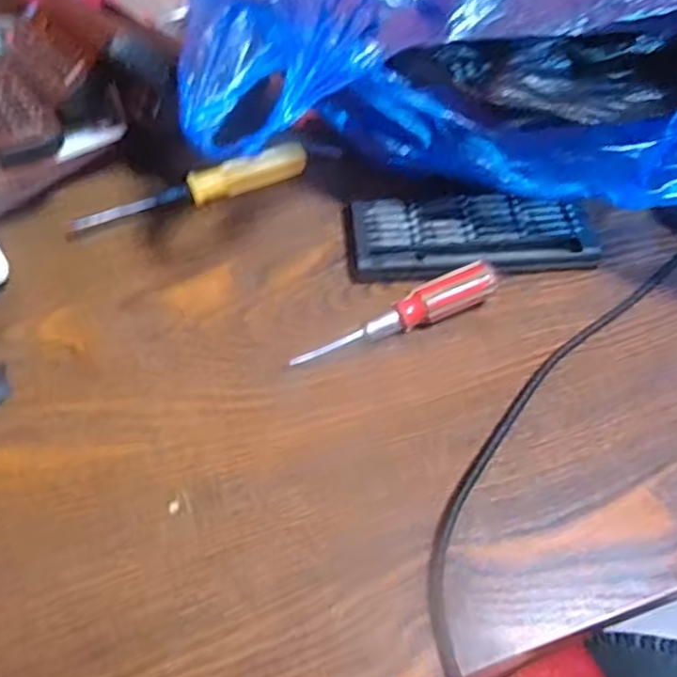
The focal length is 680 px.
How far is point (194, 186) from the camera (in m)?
0.449
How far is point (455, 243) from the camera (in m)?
0.433
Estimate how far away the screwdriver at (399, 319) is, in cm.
39.4
